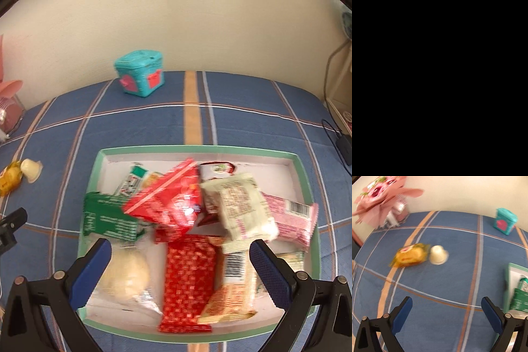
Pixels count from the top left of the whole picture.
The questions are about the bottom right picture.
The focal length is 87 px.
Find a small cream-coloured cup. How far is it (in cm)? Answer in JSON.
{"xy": [438, 255], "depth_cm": 20.0}
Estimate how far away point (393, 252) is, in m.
0.256
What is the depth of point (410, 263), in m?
0.211
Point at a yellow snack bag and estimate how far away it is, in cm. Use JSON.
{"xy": [410, 256], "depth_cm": 19.8}
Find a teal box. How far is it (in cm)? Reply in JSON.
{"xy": [505, 220], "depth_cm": 21.2}
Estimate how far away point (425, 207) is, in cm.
36.6
